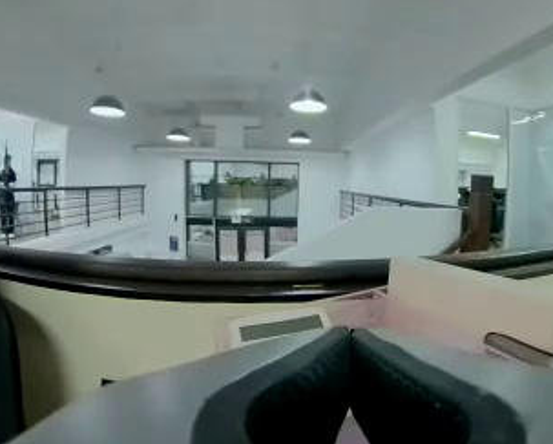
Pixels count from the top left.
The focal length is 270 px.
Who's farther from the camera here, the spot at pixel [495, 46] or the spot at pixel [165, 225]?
the spot at pixel [165, 225]
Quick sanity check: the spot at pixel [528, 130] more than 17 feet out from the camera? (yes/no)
no
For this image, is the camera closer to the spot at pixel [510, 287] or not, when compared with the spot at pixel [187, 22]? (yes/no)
yes
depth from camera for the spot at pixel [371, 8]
approx. 9.4 feet
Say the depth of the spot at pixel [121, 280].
approx. 1.6 feet
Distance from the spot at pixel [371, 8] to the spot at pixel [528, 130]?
approx. 9.4 feet
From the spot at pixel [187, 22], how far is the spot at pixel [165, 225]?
approx. 16.0 feet
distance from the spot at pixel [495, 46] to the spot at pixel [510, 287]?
approx. 7.0 feet
